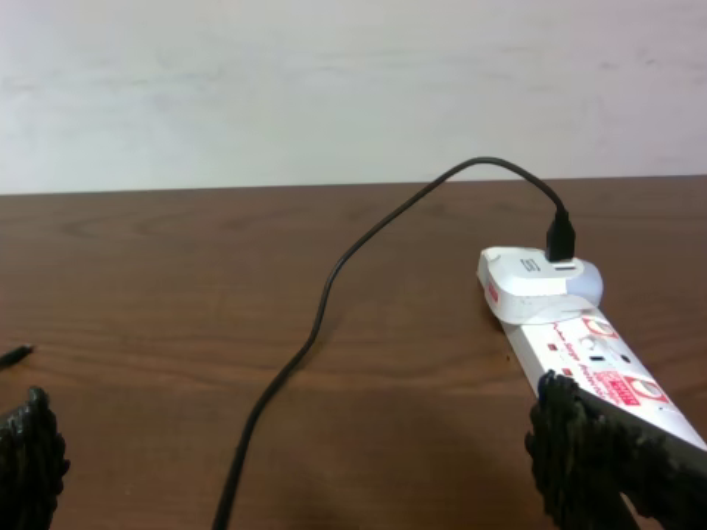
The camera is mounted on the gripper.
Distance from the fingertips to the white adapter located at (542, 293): 0.273 m.
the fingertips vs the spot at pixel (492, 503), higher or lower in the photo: Higher.
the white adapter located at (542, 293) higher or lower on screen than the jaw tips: Higher.
